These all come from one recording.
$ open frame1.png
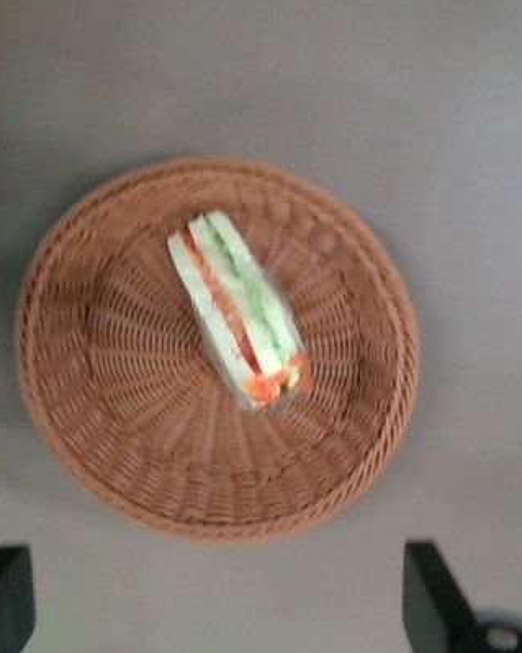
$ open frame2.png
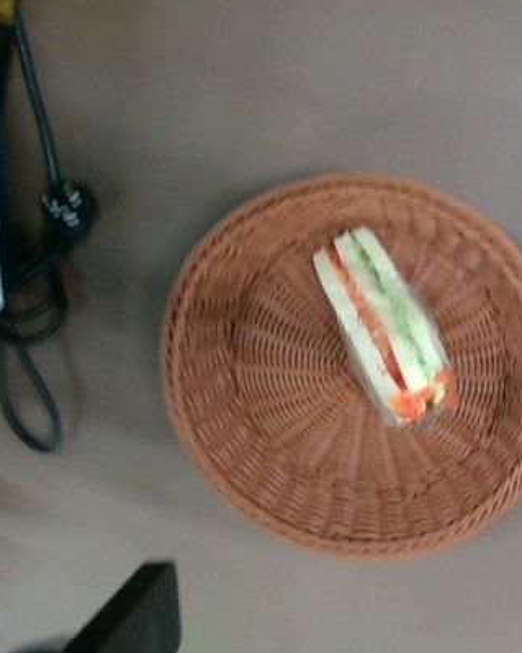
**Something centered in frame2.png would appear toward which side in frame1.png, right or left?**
left

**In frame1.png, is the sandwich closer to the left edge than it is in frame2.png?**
yes

